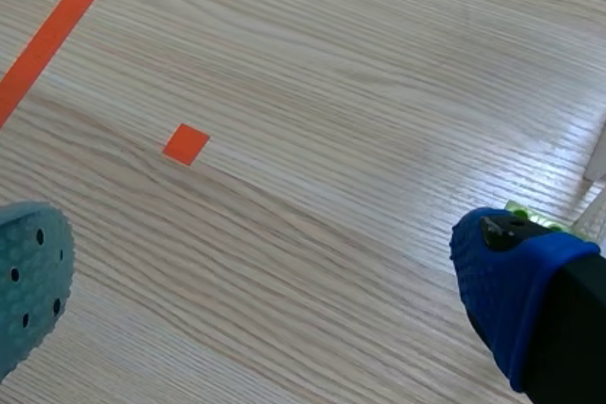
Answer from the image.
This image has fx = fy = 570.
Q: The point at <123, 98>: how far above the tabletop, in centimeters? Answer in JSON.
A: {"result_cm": 0.0}
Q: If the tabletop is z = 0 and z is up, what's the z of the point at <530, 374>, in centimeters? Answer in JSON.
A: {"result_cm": 16.6}
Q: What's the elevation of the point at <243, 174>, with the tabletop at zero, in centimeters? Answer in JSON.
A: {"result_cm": 0.0}
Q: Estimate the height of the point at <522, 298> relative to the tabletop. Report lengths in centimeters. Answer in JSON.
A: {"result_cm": 17.5}
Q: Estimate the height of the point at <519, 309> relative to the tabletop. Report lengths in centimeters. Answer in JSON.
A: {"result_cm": 17.3}
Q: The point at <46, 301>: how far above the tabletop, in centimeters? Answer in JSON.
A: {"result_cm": 17.3}
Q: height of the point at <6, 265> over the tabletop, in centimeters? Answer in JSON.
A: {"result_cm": 18.8}
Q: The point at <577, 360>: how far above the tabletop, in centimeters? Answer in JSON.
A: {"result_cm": 18.2}
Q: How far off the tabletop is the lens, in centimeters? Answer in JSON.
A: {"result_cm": 27.6}
